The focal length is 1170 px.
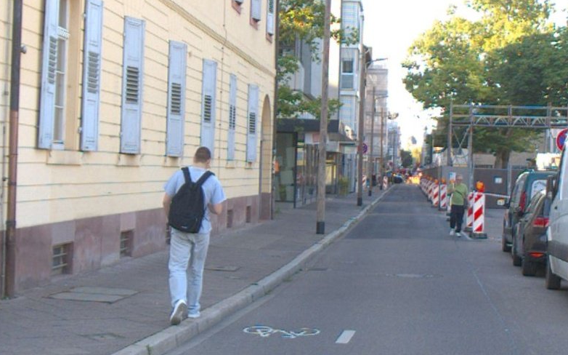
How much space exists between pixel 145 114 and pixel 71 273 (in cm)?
488

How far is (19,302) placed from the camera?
482 inches

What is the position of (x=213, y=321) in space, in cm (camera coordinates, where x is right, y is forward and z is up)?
(-75, 1246, -145)

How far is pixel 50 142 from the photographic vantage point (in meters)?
14.4

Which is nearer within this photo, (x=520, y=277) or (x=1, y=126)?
(x=1, y=126)

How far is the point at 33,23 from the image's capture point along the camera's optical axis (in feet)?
45.3

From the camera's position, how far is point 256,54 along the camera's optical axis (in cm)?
3283

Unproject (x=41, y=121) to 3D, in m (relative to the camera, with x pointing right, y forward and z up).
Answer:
(-2.93, 14.13, 0.65)

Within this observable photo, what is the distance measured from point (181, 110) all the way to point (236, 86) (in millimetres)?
7998

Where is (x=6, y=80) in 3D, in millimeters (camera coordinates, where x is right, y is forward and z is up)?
(-3070, 12959, 1021)

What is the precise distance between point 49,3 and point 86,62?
1.94 meters

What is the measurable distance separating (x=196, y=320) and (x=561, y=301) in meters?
5.49

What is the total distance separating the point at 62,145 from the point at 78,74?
942 millimetres

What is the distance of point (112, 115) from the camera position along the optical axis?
57.9 feet

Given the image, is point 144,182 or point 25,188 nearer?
point 25,188

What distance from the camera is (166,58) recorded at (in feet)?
70.1

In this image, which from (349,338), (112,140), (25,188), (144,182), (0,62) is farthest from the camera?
(144,182)

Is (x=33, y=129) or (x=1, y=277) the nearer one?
(x=1, y=277)

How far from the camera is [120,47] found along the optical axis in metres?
18.1

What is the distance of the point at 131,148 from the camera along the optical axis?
726 inches

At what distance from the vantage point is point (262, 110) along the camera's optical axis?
35.1m

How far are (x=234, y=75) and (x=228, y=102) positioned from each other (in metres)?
1.22

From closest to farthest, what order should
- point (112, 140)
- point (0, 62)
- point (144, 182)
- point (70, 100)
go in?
point (0, 62)
point (70, 100)
point (112, 140)
point (144, 182)
